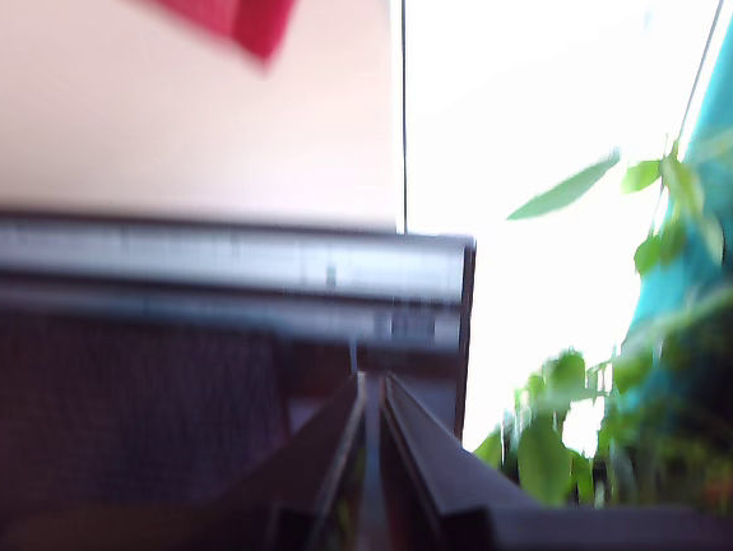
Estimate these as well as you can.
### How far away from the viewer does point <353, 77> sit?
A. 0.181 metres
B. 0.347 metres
B

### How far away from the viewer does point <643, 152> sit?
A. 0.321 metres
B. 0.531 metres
A

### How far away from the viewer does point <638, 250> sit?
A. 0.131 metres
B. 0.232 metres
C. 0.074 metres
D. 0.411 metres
D

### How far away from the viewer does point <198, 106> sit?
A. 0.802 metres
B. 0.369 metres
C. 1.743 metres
B

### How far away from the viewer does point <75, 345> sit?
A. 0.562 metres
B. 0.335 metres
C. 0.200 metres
B

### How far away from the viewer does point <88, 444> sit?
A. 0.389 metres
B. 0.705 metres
A

